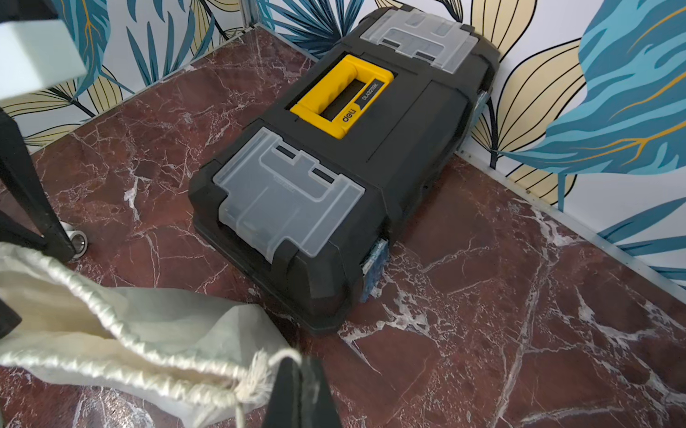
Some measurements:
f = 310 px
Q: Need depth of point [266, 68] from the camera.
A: 66.2 cm
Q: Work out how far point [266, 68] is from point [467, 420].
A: 66.0 cm
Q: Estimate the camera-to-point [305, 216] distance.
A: 28.3 cm
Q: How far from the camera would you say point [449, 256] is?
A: 47.7 cm
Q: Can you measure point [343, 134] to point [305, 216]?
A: 10.5 cm
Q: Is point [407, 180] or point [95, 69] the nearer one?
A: point [407, 180]
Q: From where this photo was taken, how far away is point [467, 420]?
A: 38.5 cm
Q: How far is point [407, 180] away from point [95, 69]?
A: 68.5 cm
